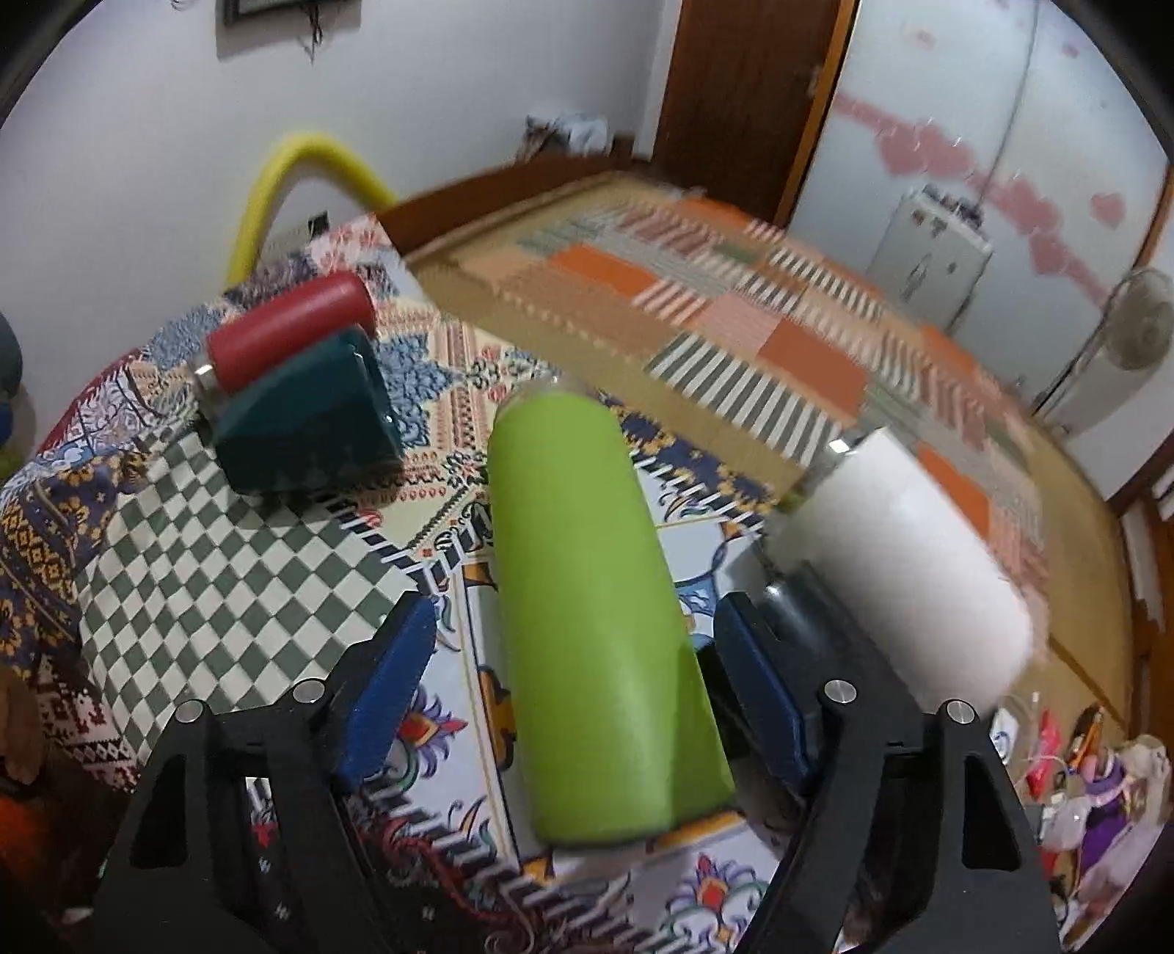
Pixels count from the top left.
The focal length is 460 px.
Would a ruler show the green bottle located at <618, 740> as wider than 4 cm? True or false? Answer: true
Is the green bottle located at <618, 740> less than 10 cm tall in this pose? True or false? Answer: true
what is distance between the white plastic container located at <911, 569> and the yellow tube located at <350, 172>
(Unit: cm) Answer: 145.0 cm
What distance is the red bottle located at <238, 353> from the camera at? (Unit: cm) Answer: 19.6 cm
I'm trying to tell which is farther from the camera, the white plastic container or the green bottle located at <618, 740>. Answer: the white plastic container
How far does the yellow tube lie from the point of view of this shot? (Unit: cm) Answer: 94.3 cm
